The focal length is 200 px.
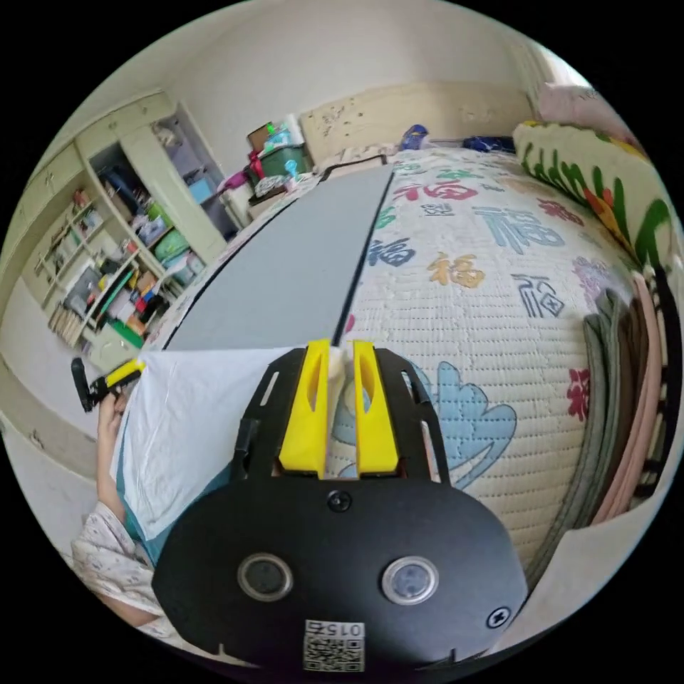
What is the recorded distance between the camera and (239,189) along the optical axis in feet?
8.08

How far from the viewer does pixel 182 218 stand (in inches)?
100.25

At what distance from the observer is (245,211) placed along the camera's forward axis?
2.75m

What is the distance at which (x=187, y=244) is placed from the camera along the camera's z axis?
9.385 ft

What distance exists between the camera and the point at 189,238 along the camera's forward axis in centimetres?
281.8

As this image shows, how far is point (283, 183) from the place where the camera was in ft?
6.93
